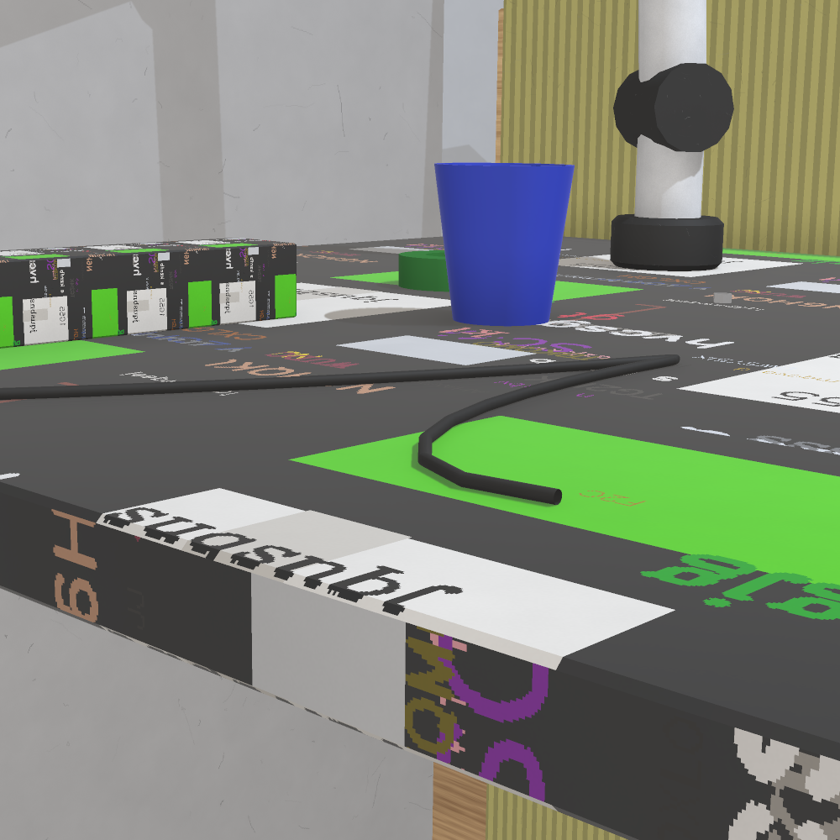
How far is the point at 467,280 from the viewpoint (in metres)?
0.705

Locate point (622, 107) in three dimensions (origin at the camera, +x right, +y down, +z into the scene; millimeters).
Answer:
(141, -218, 1017)

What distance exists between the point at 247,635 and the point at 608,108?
3.352 ft

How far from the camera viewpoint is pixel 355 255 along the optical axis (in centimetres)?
108.9

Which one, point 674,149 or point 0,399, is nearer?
point 0,399

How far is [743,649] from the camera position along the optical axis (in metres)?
0.267

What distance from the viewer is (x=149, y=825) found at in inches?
49.71

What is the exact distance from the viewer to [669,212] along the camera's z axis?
3.286ft

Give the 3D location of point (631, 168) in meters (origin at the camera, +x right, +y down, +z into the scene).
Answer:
(0.183, -0.218, 1.262)

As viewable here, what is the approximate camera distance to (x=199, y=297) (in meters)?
0.686

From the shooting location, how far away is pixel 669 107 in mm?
974

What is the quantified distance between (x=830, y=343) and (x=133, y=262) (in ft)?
1.038

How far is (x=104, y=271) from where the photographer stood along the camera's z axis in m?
0.647

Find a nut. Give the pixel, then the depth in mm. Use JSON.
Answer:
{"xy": [722, 297], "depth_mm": 808}

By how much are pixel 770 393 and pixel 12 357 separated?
301 mm

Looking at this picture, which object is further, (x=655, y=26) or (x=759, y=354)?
(x=655, y=26)

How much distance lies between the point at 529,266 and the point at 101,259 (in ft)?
0.659

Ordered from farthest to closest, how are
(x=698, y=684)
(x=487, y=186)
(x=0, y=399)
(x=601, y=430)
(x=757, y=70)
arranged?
(x=757, y=70)
(x=487, y=186)
(x=0, y=399)
(x=601, y=430)
(x=698, y=684)
